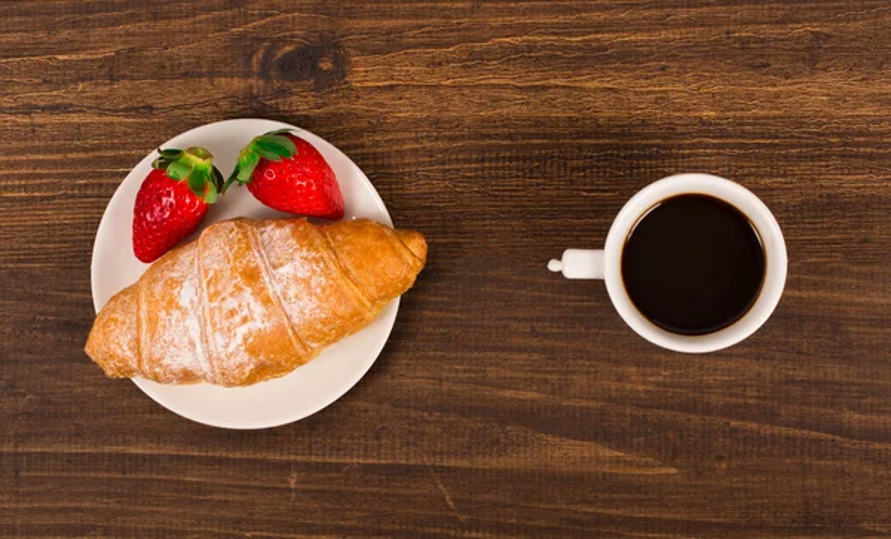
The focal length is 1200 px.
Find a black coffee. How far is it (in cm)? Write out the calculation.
Position in the image: (692, 265)
Edges: (622, 272), (764, 257)
Span in the image = √((764 − 622)² + (272 − 257)²) = 143 px
True span ≈ 6.3 cm
Depth = focal length × true span ÷ span in the image = 1200 × 6.3 ÷ 143 = 52.9 cm
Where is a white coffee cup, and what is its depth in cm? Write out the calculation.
Position in the image: (625, 224)
Edges: (548, 263), (786, 260)
Span in the image = √((786 − 548)² + (263 − 260)²) = 238 px
True span ≈ 10.1 cm
Depth = focal length × true span ÷ span in the image = 1200 × 10.1 ÷ 238 = 50.9 cm
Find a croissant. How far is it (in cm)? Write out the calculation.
Position in the image: (253, 299)
Edges: (86, 349), (425, 248)
Span in the image = √((425 − 86)² + (349 − 248)²) = 354 px
True span ≈ 15.6 cm
Depth = focal length × true span ÷ span in the image = 1200 × 15.6 ÷ 354 = 52.9 cm
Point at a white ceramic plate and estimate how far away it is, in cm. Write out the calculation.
Position in the image: (241, 202)
Edges: (181, 134), (300, 416)
Span in the image = √((300 − 181)² + (416 − 134)²) = 306 px
True span ≈ 14.2 cm
Depth = focal length × true span ÷ span in the image = 1200 × 14.2 ÷ 306 = 55.7 cm
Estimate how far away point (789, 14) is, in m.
0.570
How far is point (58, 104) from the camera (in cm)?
58.9
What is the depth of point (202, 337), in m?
0.525
